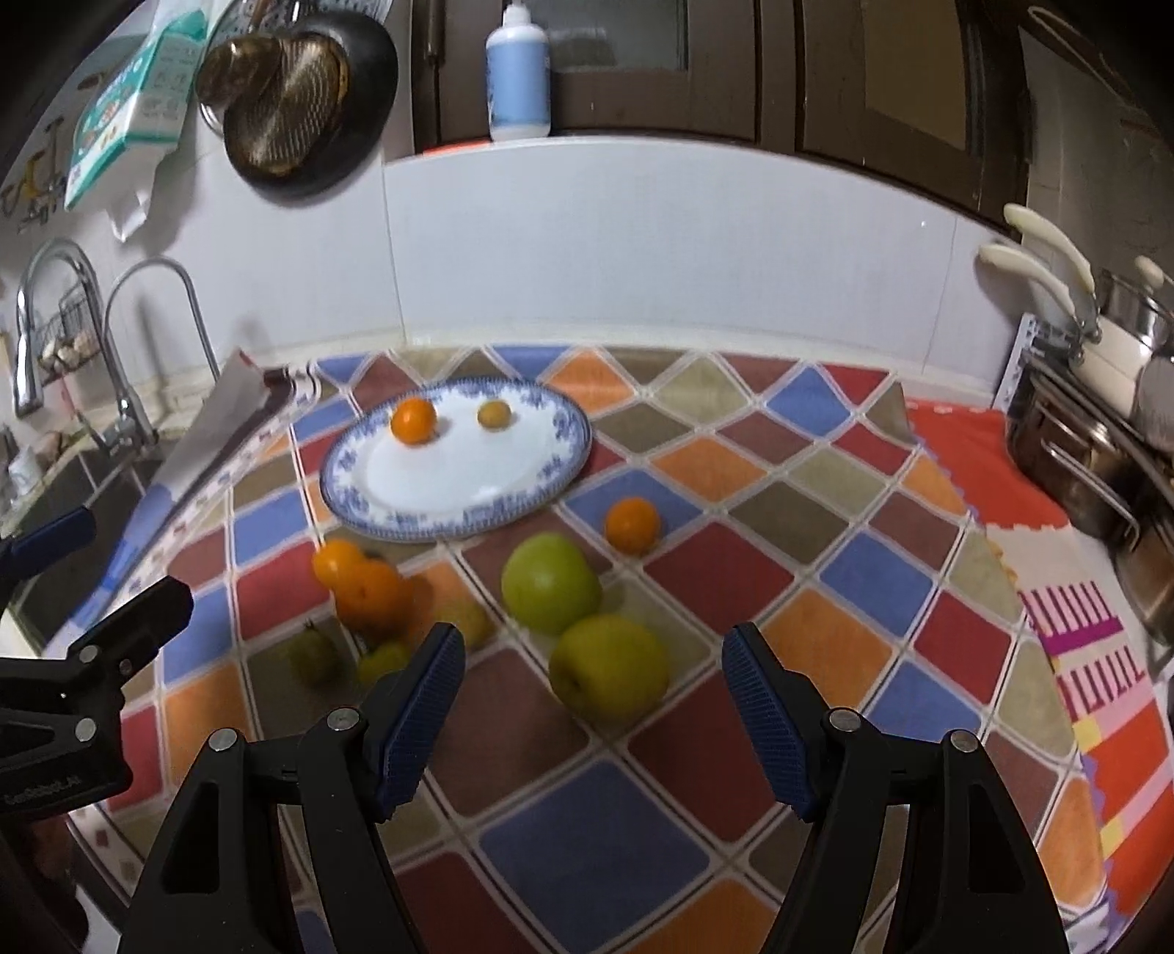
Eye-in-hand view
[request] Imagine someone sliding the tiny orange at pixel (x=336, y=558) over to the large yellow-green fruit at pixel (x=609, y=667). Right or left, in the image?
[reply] Right
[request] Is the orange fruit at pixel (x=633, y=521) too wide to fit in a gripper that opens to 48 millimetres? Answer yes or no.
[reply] No
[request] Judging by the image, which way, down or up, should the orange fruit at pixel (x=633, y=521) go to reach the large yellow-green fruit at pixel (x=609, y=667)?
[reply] Down
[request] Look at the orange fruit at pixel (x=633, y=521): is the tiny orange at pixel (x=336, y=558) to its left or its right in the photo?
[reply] Left
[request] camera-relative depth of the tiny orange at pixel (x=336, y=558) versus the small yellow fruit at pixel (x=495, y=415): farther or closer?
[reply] Closer
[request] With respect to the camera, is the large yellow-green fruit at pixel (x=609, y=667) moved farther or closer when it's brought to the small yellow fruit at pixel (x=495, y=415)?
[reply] Farther
